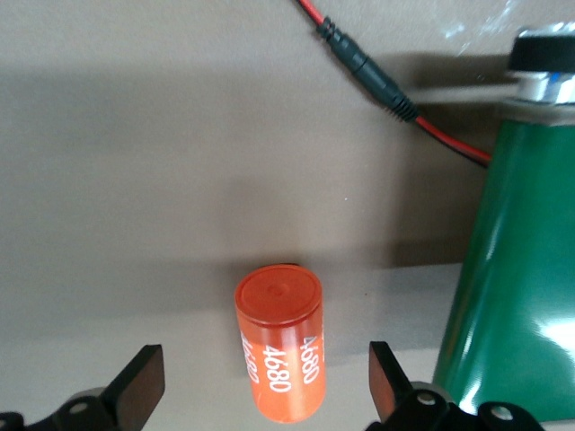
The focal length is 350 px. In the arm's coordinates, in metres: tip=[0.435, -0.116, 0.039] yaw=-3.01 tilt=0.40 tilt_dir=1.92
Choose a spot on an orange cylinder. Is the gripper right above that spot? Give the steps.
Orange cylinder: pixel (278, 298)
Spot straight below the gripper: (267, 339)
Error right in the image ≈ 0.008 m
Error up in the image ≈ 0.012 m
Image right, in the arm's axes = (cos(yaw), sin(yaw)) = (cos(-3.01), sin(-3.01)) = (-0.991, -0.131)
Image up, in the arm's axes = (-sin(yaw), cos(yaw)) = (0.131, -0.991)
Move = error right · image right + error up · image up = 0.008 · (-0.991, -0.131) + 0.012 · (0.131, -0.991) = (-0.006, -0.013) m
Goal = tip + move = (0.435, -0.116) + (-0.006, -0.013) = (0.429, -0.129) m
Length of the move = √((-0.006)² + (-0.013)²) = 0.014 m
Lined up (within 0.02 m)? 0.014 < 0.02, so yes
